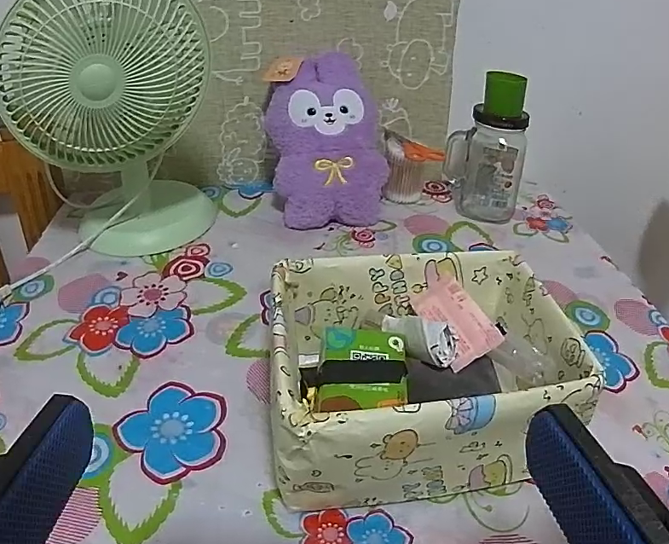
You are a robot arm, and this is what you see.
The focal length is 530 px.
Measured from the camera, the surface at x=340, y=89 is 24.4 inches away.
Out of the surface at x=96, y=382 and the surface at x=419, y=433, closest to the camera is the surface at x=419, y=433.
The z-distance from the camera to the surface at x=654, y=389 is 16.0 inches.
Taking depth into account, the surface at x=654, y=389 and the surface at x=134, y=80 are 21.8 inches apart.
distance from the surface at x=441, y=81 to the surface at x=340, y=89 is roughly 6.5 inches
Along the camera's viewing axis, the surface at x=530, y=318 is 14.6 inches out.
